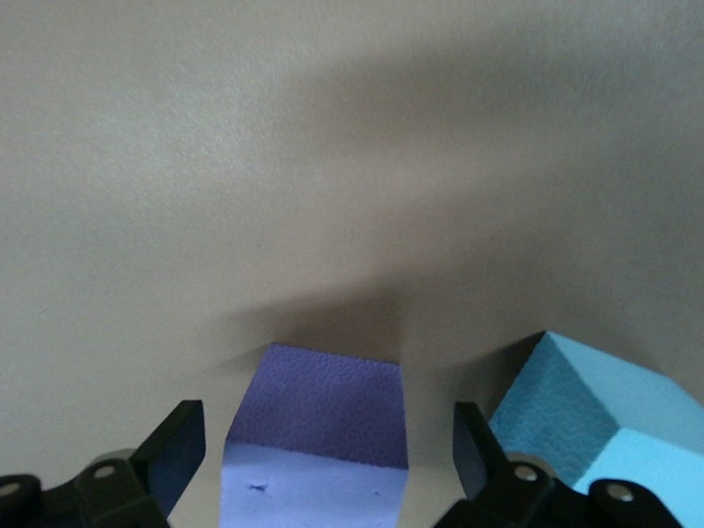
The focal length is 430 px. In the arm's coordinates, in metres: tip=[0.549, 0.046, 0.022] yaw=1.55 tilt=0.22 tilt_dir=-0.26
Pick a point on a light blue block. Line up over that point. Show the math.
Light blue block: pixel (602, 417)
Where the gripper would land: (328, 429)
Offset right in the picture ≈ 0.089 m
Offset up in the picture ≈ 0.024 m
Picture right, in the arm's axes = (cos(yaw), sin(yaw)) = (cos(1.55), sin(1.55)) = (0.021, 1.000)
Picture up, in the arm's axes = (-sin(yaw), cos(yaw)) = (-1.000, 0.021)
Move = offset right × picture right + offset up × picture up = 0.089 × (0.021, 1.000) + 0.024 × (-1.000, 0.021) = (-0.022, 0.090) m
Target = tip + move = (0.549, 0.046) + (-0.022, 0.090) = (0.527, 0.136) m
Distance to move = √((-0.022)² + 0.090²) = 0.093 m
Lined up already (within 0.02 m)? 0.093 ≥ 0.02, so no
